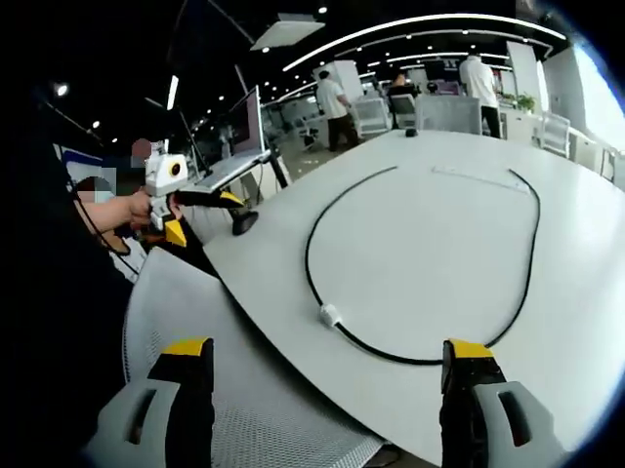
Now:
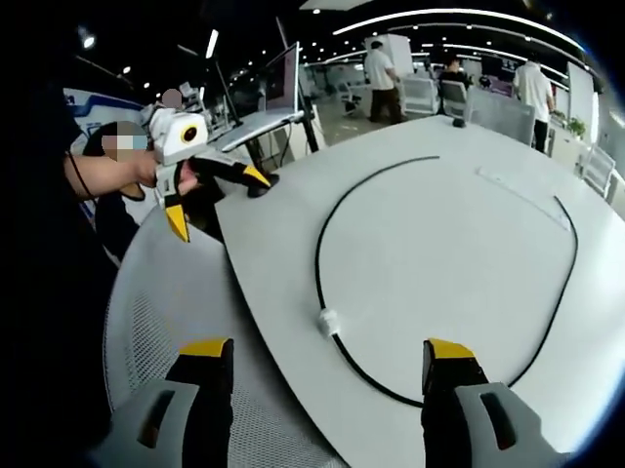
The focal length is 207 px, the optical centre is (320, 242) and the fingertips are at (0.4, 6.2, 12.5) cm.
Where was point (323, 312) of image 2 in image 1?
[322, 307]
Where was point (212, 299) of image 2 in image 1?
[219, 323]
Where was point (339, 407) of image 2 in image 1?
[358, 383]
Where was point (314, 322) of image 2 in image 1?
[317, 317]
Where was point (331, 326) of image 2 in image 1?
[332, 317]
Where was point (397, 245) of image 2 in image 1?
[375, 243]
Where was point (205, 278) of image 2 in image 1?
[209, 306]
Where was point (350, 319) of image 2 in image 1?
[349, 309]
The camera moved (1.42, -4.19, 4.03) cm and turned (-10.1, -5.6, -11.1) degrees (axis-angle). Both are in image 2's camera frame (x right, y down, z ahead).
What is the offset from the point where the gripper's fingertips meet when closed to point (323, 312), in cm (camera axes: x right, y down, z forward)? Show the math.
Same point in image 1: (322, 307)
Lens distortion: small
Corrected for the turn = (322, 307) rotated by (10.1, 5.6, 11.1) degrees = (333, 270)
Parallax in y = 270 − 312 = -42 px
Pixels from centre = 270 − 242 = 28 px
Depth = (focal length × move down − pixels from centre × move ahead) / parallax = (207 × (-4.19) − 28 × 4.03) / (-42) = (-867.33 − 112.84) / (-42) = -980.17 / (-42) = 23.3 cm
Right of the camera ≈ 0.4 cm
Down from the camera ≈ 8.2 cm
From the fingertips = (right, down, depth) − fingertips = (0.4, 8.2, 23.3) − (0.4, 6.2, 12.5) = (0.0, 2.0, 10.8) cm
Is that point where the fingertips would close? no
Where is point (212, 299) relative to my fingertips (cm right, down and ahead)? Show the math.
Same point in image 1: (219, 323)
Lens distortion: noticeable, but triangulation still works here
Corrected for the turn = (219, 323) rotated by (10.1, 5.6, 11.1) degrees = (238, 264)
Parallax in y = 264 − 299 = -35 px
Pixels from centre = 264 − 242 = 22 px
Depth = (focal length × move down − pixels from centre × move ahead) / parallax = (207 × (-4.19) − 22 × 4.03) / (-35) = (-867.33 − 88.66) / (-35) = -955.99 / (-35) = 27.3 cm
Right of the camera ≈ -16.3 cm
Down from the camera ≈ 8.6 cm
From the fingertips = (right, down, depth) − fingertips = (-16.3, 8.6, 27.3) − (0.4, 6.2, 12.5) = (-16.7, 2.4, 14.8) cm
Is that point where the fingertips would close? no
